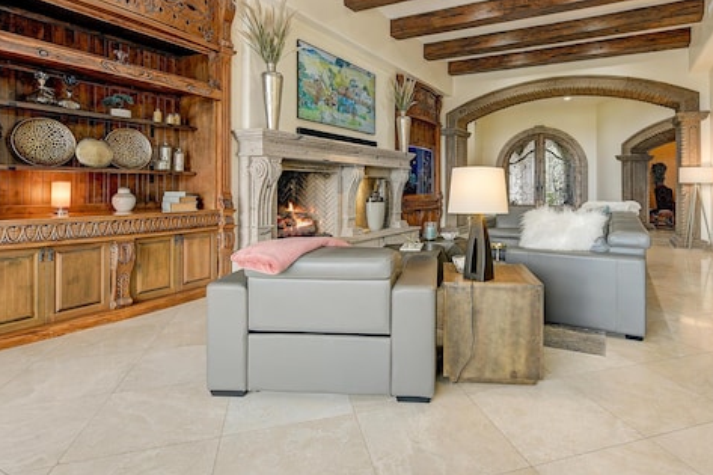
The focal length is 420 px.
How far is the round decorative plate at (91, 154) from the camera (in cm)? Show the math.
Endpoints: (74, 152), (112, 152)
True size ≈ 28.8 cm
Size in the image = 112 - 74 = 38 px
Depth = focal length * true size / size in the image = 420 * 28.8 / 38 = 318.3 cm
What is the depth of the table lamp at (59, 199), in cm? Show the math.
Endpoints: (61, 180), (61, 217)
True size ≈ 26.7 cm
Size in the image = 217 - 180 = 37 px
Depth = focal length * true size / size in the image = 420 * 26.7 / 37 = 303.1 cm
